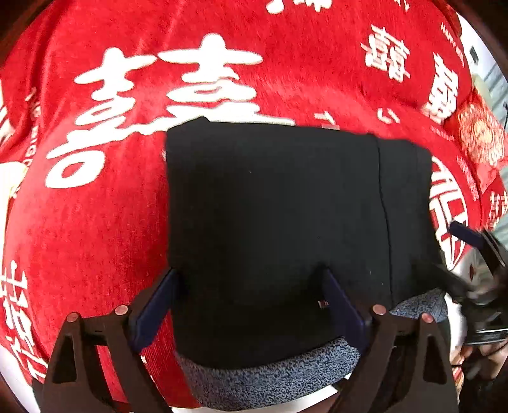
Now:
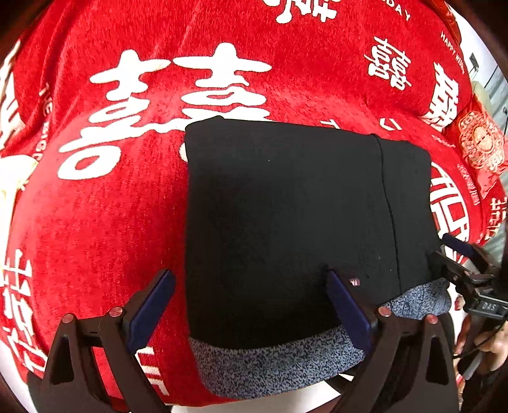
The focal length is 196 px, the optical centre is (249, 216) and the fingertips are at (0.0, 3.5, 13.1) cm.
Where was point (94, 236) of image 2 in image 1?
[82, 247]
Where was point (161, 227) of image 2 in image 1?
[146, 238]
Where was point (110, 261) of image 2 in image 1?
[98, 273]
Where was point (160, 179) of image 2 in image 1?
[144, 185]
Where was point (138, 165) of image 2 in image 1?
[122, 171]
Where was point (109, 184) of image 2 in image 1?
[94, 192]
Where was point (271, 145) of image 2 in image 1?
[256, 148]
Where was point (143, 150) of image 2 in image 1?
[127, 155]
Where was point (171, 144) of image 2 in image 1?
[155, 147]
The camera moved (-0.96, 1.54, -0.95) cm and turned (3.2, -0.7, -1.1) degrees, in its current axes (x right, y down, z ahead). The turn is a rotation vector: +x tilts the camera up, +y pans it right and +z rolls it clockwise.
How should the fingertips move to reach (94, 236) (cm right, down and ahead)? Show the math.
In image 1: (82, 247)
Lens distortion: too large to triangulate
Depth ≈ 14.4 cm
Right of the camera ≈ -14.9 cm
Down from the camera ≈ 1.9 cm
From the fingertips = (right, down, depth) − fingertips = (-14.9, 1.9, 14.4) − (0.0, 3.5, 13.1) = (-14.9, -1.6, 1.3) cm
Between the fingers? no
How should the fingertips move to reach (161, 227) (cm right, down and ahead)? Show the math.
In image 1: (146, 238)
Lens distortion: large, but it mostly cancels out here
Without the rotation = (146, 238) rotated by (-3.2, 0.7, 1.1) degrees = (148, 247)
Shift in y = 247 − 227 = 20 px
Pixels from centre = 247 − 216 = 31 px
Depth = (focal length × move down − pixels from centre × move ahead) / shift = (196 × 1.54 − 31 × (-0.95)) / 20 = (301.84 − (-29.45)) / 20 = 331.29 / 20 = 16.6 cm
Right of the camera ≈ -8.0 cm
Down from the camera ≈ 1.0 cm
From the fingertips = (right, down, depth) − fingertips = (-8.0, 1.0, 16.6) − (0.0, 3.5, 13.1) = (-8.0, -2.5, 3.5) cm
Between the fingers? no
